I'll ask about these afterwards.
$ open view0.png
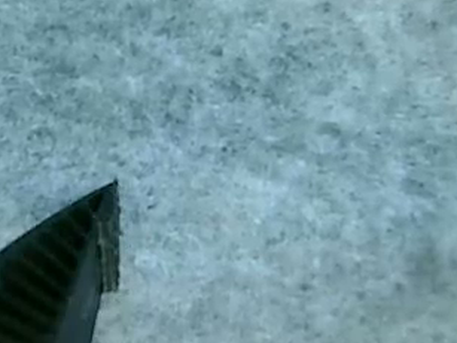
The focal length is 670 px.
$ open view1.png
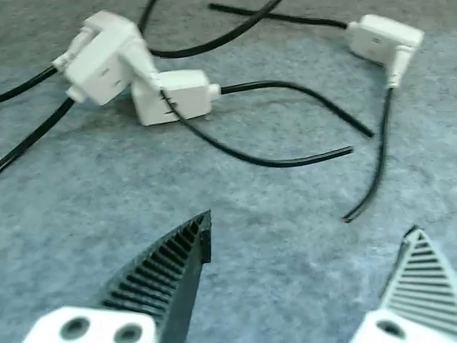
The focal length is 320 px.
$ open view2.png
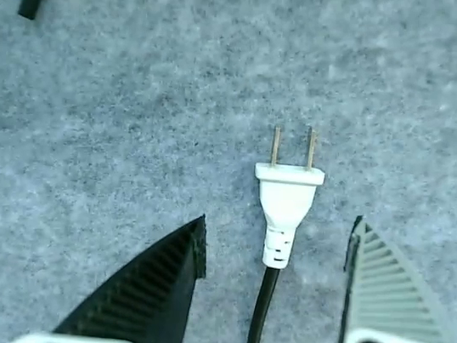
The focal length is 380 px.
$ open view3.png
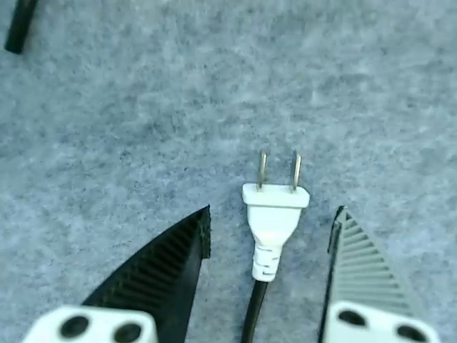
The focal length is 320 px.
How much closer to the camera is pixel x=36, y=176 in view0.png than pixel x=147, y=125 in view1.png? 107 mm
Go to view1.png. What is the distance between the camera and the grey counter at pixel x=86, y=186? 193 mm
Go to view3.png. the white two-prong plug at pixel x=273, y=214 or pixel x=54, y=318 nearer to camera pixel x=54, y=318
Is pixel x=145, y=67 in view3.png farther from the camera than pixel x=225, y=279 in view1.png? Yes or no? no
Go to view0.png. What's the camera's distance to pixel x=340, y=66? 114 mm
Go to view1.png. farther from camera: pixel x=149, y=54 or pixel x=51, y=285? pixel x=149, y=54
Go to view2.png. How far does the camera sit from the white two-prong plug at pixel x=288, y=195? 134 mm
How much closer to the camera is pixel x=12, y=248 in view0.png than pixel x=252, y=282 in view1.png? 65 mm
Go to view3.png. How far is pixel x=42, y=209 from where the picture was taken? 133 mm
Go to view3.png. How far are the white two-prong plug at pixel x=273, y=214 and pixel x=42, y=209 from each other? 94 mm
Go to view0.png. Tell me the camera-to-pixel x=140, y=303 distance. 126 mm
